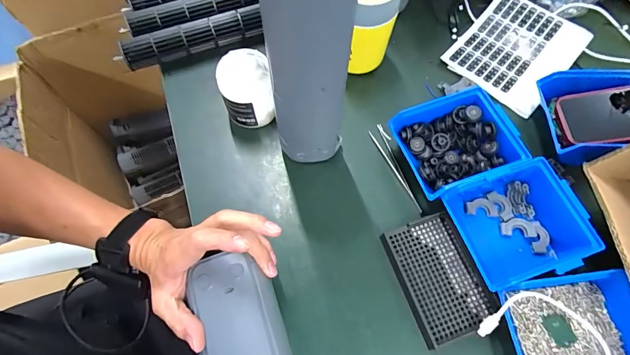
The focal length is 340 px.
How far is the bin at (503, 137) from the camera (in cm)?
44.6
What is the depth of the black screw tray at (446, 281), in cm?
40.1
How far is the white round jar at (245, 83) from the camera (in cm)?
48.2
